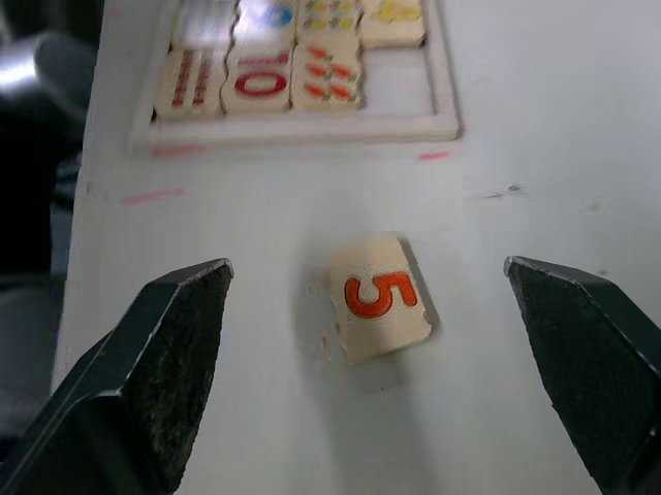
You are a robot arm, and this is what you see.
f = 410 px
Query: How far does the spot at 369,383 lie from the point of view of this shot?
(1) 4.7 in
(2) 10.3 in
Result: 1
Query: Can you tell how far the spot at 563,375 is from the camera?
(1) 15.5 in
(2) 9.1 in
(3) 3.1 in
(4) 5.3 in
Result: 3
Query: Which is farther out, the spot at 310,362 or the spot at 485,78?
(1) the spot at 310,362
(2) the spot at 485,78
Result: 2
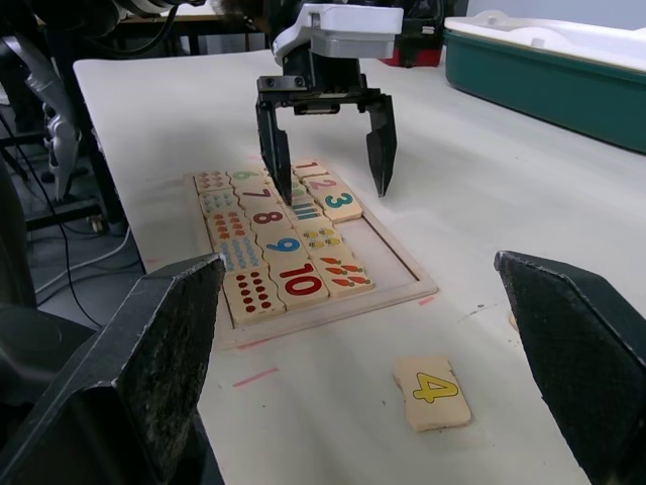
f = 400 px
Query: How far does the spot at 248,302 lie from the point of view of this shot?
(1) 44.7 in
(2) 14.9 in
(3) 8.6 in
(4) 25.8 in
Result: 3
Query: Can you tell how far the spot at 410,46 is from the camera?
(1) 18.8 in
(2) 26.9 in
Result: 2
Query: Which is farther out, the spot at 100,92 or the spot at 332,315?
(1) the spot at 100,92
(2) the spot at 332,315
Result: 1
